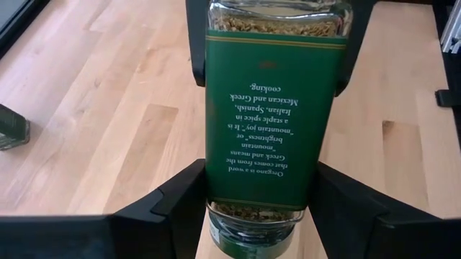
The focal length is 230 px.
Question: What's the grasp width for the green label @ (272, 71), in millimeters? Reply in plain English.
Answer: The breadth of the green label @ (272, 71) is about 40 mm.

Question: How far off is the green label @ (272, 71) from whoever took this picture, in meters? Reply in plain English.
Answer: The estimated depth of the green label @ (272, 71) from the camera is 0.070 m.

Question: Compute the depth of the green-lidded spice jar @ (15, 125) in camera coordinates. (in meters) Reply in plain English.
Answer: Relative to the camera, the green-lidded spice jar @ (15, 125) sits at a depth of 0.319 m.

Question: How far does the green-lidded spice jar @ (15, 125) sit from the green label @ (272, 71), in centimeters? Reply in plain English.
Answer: Between the green label @ (272, 71) and the green-lidded spice jar @ (15, 125), the distance is 39.9 cm.

